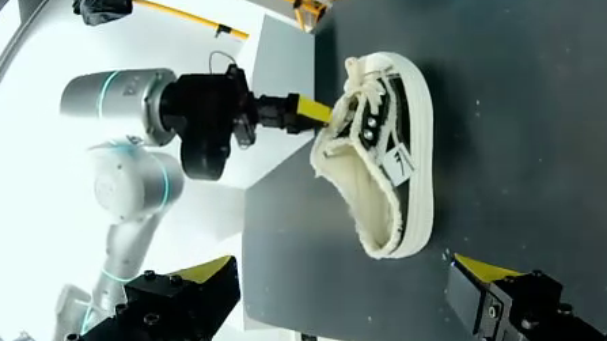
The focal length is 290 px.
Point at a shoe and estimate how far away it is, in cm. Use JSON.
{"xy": [384, 177], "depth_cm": 27.9}
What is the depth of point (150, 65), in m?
1.447
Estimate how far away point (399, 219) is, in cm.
27.4
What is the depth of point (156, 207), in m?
0.347
